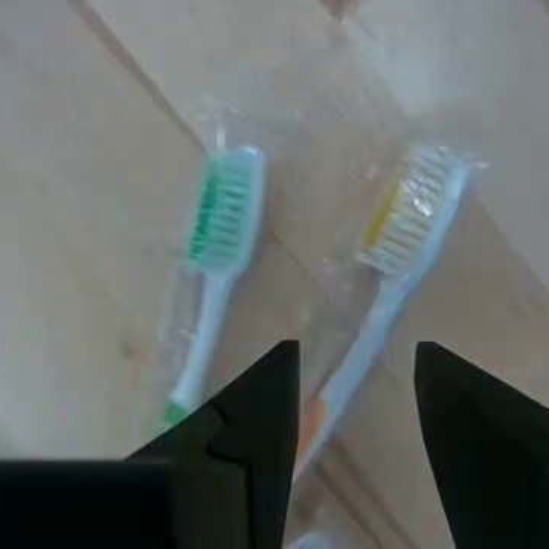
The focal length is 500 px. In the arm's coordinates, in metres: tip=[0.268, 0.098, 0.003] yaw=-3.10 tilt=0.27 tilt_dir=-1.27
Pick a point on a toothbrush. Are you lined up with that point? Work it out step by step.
Toothbrush: pixel (418, 212)
Going straight down, the gripper lands at: (357, 347)
Gap right in the image ≈ 0.014 m
Gap up in the image ≈ 0.033 m
Image right, in the arm's axes = (cos(yaw), sin(yaw)) = (cos(-3.10), sin(-3.10)) = (-0.999, -0.042)
Image up, in the arm's axes = (-sin(yaw), cos(yaw)) = (0.042, -0.999)
Move = gap right * image right + gap up * image up = 0.014 * (-0.999, -0.042) + 0.033 * (0.042, -0.999) = (-0.013, -0.034) m
Goal = tip + move = (0.268, 0.098) + (-0.013, -0.034) = (0.255, 0.064) m
Distance to move = sqrt((-0.013)^2 + (-0.034)^2) = 0.036 m
Lined up (within 0.02 m)? 0.036 >= 0.02, so no
